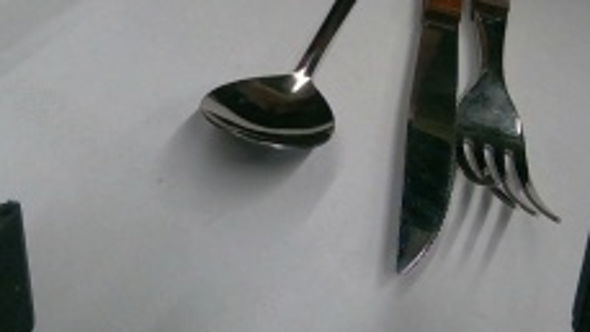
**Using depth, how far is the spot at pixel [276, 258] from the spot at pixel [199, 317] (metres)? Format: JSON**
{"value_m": 0.025}

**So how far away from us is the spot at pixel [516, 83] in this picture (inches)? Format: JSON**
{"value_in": 7.9}

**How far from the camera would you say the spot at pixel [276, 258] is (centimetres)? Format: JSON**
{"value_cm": 14.1}

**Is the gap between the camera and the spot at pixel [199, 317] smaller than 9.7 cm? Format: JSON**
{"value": false}

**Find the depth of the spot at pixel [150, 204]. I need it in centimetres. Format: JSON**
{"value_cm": 14.5}

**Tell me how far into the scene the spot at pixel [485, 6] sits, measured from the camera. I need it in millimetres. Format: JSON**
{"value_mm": 211}

